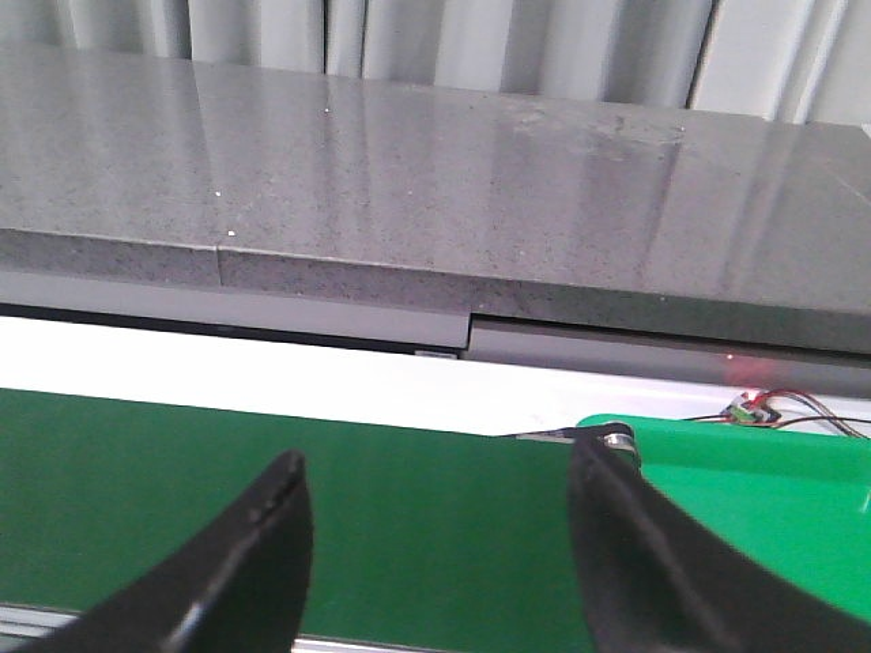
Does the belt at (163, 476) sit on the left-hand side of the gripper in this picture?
yes
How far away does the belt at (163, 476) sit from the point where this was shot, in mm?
385 mm
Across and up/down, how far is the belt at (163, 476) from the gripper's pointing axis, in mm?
left by 156 mm and down by 153 mm
